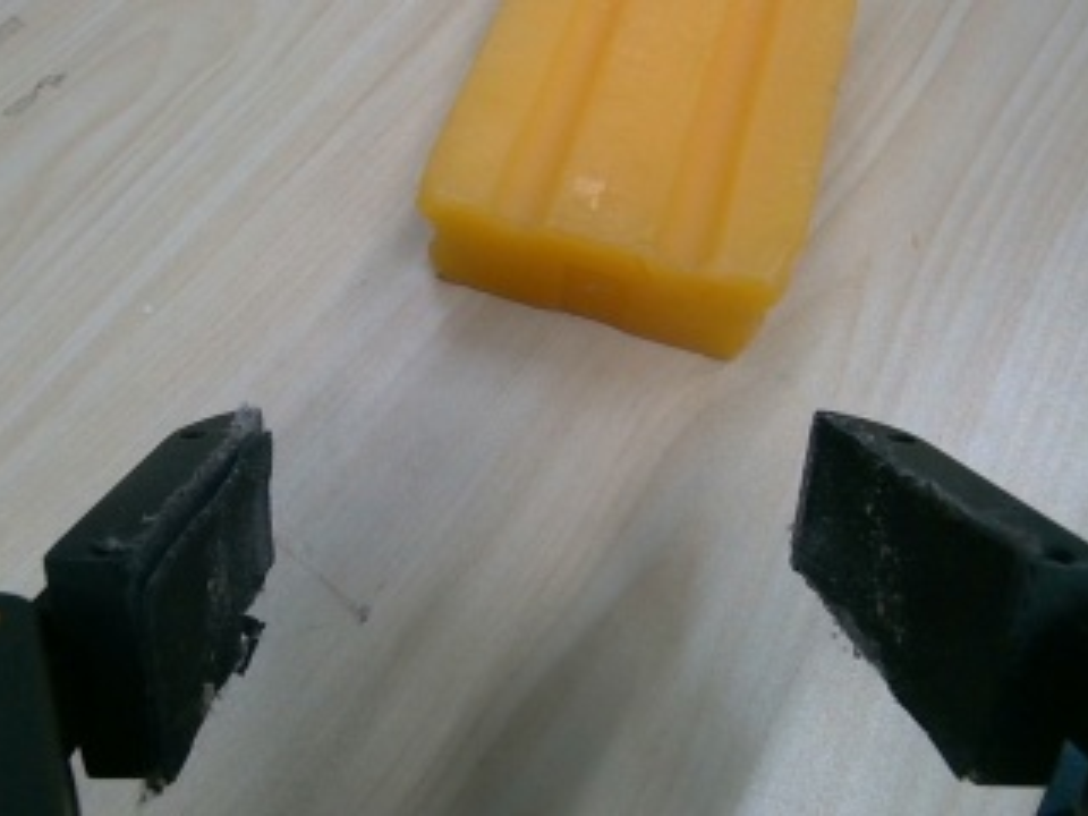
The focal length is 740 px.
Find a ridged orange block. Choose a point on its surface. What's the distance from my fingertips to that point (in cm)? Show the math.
Where the fingertips would meet: at (532, 457), depth ≈ 11.4 cm
Ridged orange block: at (620, 175), depth ≈ 13.5 cm
Forward = object depth − fingertip depth = 13.5 − 11.4 = 2.1 cm
Right of the fingertips ≈ 1.8 cm
Down from the fingertips ≈ -5.0 cm
Straight-line distance = √(forward² + right² + down²) = √(2.1² + 1.8² + (-5.0)²) = 5.7 cm
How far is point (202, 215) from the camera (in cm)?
17.5
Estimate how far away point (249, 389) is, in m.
0.16
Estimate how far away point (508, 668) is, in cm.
13.6
